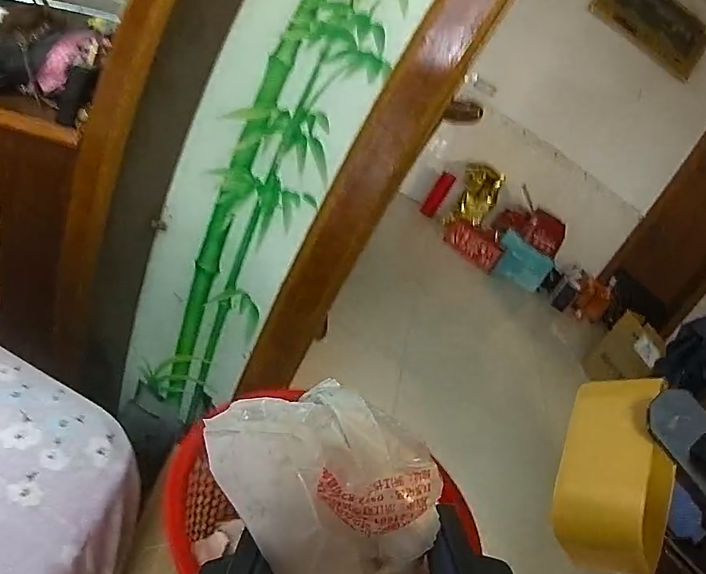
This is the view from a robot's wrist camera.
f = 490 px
What's the camera's distance to point (x=440, y=143), in centimetres? Return JSON. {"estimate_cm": 384.5}
How much further away from here is point (x=512, y=69) than point (x=450, y=422), in centimetres? Return JSON. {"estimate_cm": 162.5}
From this vantage point, how far off is point (x=325, y=14), in centimetres? Return JSON. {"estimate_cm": 47.1}
Measure how far point (x=271, y=285) and point (x=168, y=339) are from each other. Give it in centimetres. Return JSON. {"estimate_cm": 19.7}
What's the front-to-back distance from point (x=1, y=303) to point (x=168, y=339), relative to the camera, in centimetres? Return JSON. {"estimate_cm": 16.3}
Estimate how far from the lens point (x=271, y=285) is. Give it in centimetres. Return JSON. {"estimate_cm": 62.1}
